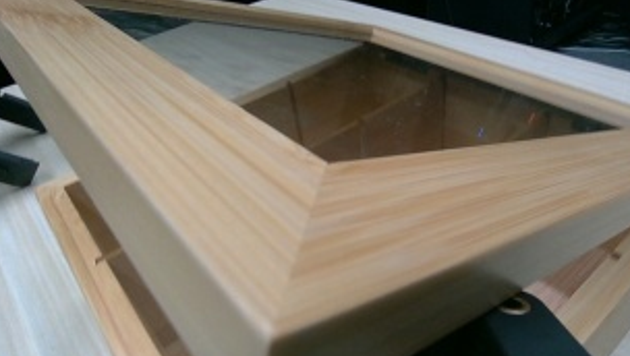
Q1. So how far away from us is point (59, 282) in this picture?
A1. That's 293mm.

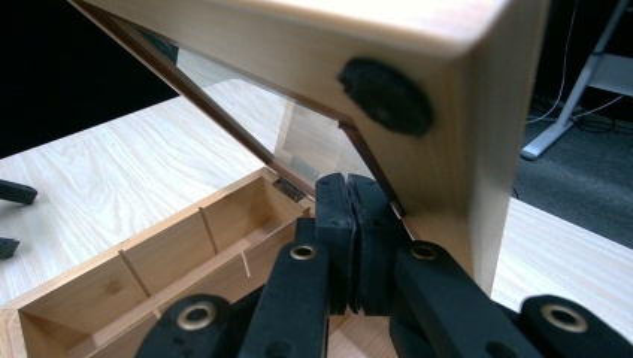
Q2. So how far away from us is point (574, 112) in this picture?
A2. That's 1691mm.

